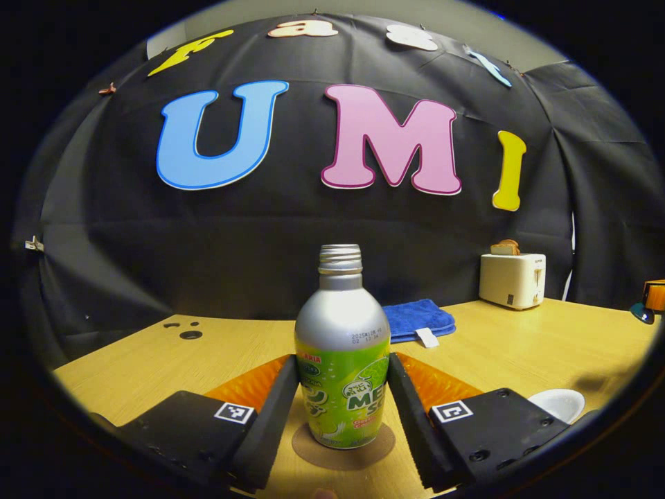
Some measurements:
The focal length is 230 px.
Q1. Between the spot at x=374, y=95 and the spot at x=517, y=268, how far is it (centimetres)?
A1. 59

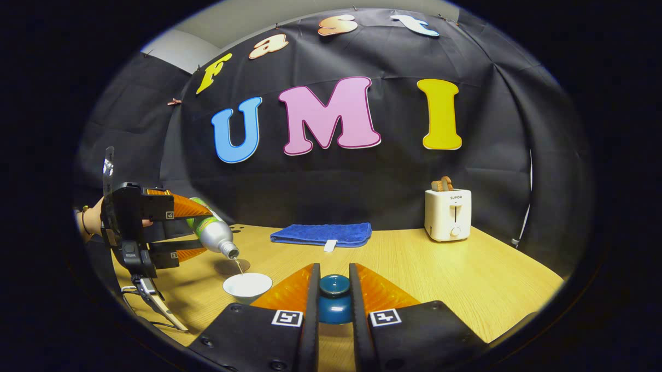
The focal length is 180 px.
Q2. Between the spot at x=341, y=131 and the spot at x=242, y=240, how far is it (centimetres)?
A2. 62

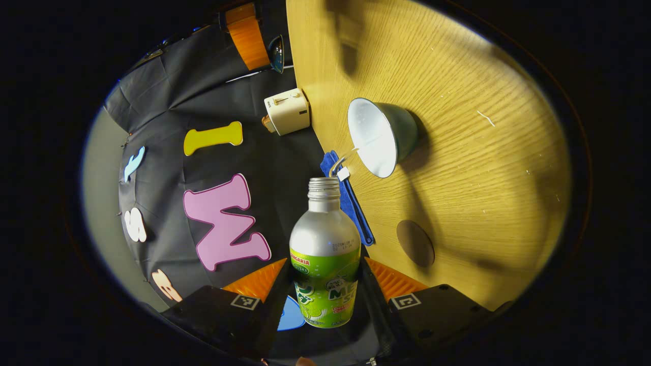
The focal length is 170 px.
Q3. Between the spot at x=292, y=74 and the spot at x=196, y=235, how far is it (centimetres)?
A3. 80

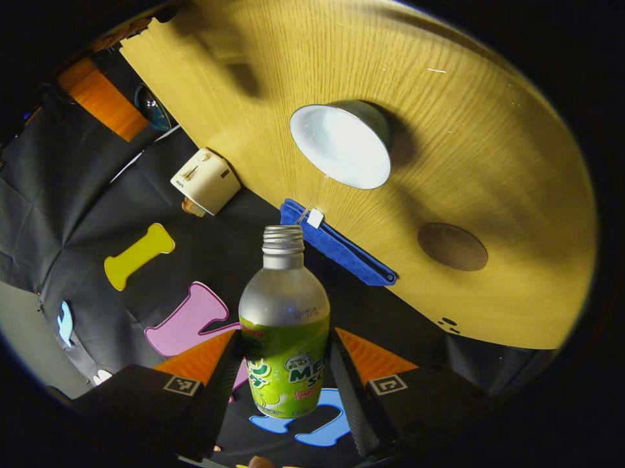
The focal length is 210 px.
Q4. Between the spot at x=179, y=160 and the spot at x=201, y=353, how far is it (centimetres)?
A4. 67

